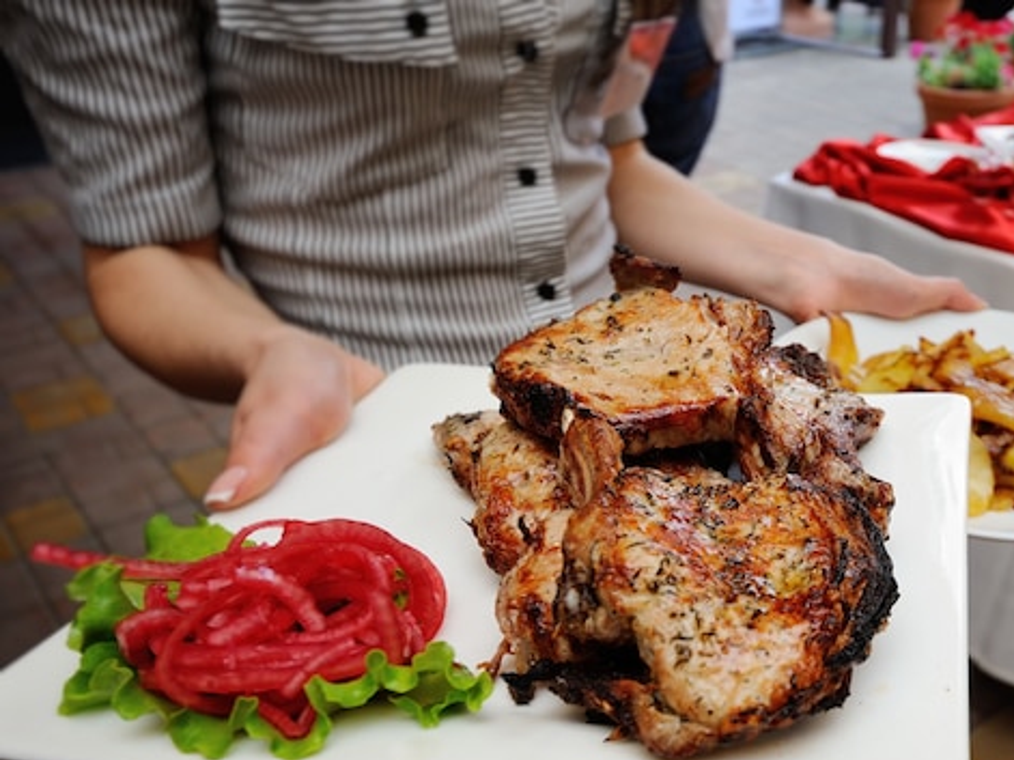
What is the distance between the camera and the green lettuce leaf at (218, 735)?
[1] 29.9 inches [2] 21.0 inches [3] 42.6 inches
[2] 21.0 inches
